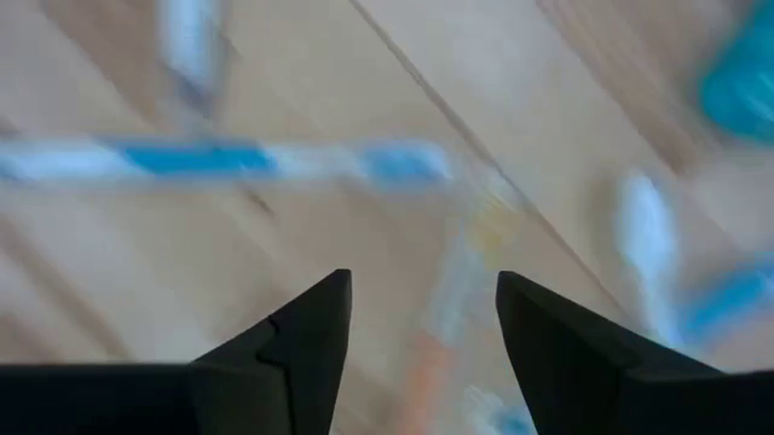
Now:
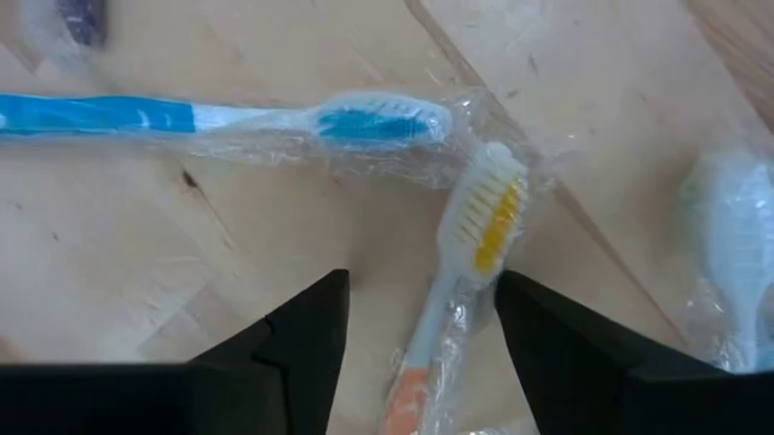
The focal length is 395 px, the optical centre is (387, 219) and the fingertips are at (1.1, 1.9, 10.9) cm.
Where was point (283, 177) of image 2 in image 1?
[333, 200]
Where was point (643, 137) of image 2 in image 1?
[578, 165]
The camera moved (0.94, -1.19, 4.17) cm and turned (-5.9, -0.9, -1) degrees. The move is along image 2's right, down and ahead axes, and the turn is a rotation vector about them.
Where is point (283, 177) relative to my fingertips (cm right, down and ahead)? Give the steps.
In image 1: (333, 200)
Lens distortion: small
With the camera's turn undone = (333, 200) rotated by (5.9, 0.9, 1) degrees = (339, 158)
Disparity in x = 339 - 283 = 56 px
Pixels from centre = 339 - 387 = -48 px
Depth = (focal length × move right - pixels from centre × move ahead) / disparity = (395 × 0.94 - (-48) × 4.17) / 56 = (371.3 - (-200.16)) / 56 = 571.46 / 56 = 10.2 cm
Right of the camera = (x - centre x) × depth / focal length = (283 - 387) × 10.2 / 395 = -2.7 cm
Down from the camera = (y - centre y) × depth / focal length = (177 - 219) × 10.2 / 395 = -1.1 cm
Offset = (right, down, depth) - fingertips = (-2.7, -1.1, 10.2) - (1.1, 1.9, 10.9) = (-3.8, -3.0, -0.7) cm
If I closed now, would that point be between the fingertips? no
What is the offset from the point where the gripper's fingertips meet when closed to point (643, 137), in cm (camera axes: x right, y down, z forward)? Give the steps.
In image 1: (578, 165)
Lens distortion: small
With the camera's turn undone = (578, 165) rotated by (5.9, 0.9, 1) degrees = (591, 126)
Disparity in x = 591 - 643 = -52 px
Pixels from centre = 591 - 387 = 204 px
Depth = (focal length × move right - pixels from centre × move ahead) / disparity = (395 × 0.94 - 204 × 4.17) / (-52) = (371.3 - 850.68) / (-52) = -479.38 / (-52) = 9.2 cm
Right of the camera = (x - centre x) × depth / focal length = (643 - 387) × 9.2 / 395 = 6.0 cm
Down from the camera = (y - centre y) × depth / focal length = (137 - 219) × 9.2 / 395 = -1.9 cm
Offset = (right, down, depth) - fingertips = (6.0, -1.9, 9.2) - (1.1, 1.9, 10.9) = (4.9, -3.8, -1.7) cm
If I closed now, would that point be between the fingertips? no
